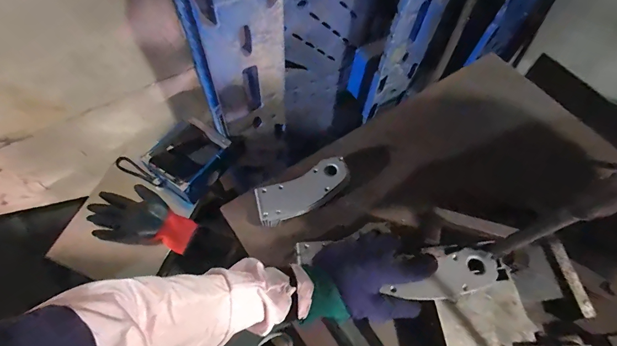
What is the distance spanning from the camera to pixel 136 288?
12.45 inches

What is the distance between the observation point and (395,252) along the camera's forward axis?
1.513ft

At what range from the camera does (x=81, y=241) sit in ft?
2.32

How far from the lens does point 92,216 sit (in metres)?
0.71

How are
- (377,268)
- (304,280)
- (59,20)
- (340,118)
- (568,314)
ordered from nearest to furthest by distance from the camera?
(304,280) < (377,268) < (568,314) < (59,20) < (340,118)

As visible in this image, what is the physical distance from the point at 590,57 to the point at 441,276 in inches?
44.94

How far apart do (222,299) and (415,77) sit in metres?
0.83

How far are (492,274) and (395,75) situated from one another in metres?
0.61

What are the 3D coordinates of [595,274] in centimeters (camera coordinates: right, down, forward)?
(43.9, 15.5, 52.4)

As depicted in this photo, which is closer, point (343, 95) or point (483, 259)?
point (483, 259)

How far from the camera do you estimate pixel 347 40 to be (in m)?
0.90

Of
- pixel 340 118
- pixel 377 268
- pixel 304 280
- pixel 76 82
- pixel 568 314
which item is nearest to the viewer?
pixel 304 280

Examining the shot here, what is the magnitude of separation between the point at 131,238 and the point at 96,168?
25.0cm

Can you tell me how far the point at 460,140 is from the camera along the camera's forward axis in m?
0.73

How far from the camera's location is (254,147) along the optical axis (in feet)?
2.72

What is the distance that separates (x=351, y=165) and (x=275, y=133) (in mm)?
198

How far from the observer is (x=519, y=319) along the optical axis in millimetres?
449

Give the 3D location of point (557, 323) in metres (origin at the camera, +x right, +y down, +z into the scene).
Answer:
(0.366, 0.221, 0.504)

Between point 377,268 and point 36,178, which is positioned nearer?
point 377,268

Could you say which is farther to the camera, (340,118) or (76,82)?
(340,118)

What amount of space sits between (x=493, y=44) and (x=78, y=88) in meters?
1.14

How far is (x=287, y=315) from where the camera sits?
0.40m

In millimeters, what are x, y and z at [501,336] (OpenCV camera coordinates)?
(247, 210, 438)
